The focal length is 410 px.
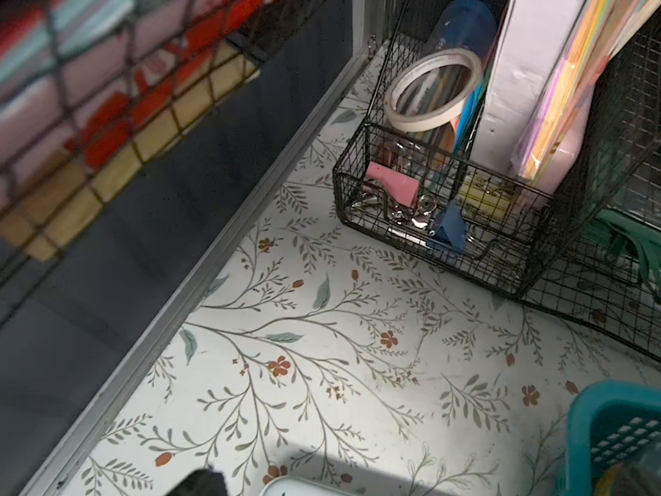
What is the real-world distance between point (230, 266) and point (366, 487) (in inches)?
8.20

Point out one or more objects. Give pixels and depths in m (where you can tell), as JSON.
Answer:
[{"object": "floral mat", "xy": [337, 347], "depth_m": 0.350}, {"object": "teal basket", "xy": [584, 417], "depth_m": 0.213}, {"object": "tape roll", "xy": [436, 90], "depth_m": 0.367}, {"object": "black wire rack", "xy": [464, 220]}]

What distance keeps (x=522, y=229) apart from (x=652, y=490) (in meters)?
0.347

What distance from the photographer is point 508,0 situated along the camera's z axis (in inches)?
9.40

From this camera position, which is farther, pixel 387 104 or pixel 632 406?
pixel 387 104

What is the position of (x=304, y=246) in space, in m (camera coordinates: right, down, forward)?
(-0.021, -0.001, 0.397)

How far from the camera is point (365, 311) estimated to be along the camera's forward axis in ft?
1.190

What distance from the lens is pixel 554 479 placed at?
28.9cm

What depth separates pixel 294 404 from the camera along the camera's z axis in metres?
0.332

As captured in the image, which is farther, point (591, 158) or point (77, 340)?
point (77, 340)

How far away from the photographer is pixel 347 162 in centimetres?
42.9

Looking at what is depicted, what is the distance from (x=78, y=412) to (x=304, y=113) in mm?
349

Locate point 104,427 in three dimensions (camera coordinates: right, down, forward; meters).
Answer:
(-0.160, 0.124, 0.338)

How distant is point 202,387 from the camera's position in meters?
0.343

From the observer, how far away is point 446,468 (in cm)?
30.0

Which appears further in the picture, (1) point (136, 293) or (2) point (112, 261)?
(1) point (136, 293)

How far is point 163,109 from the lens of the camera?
0.356 ft

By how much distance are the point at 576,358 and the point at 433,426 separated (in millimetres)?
143
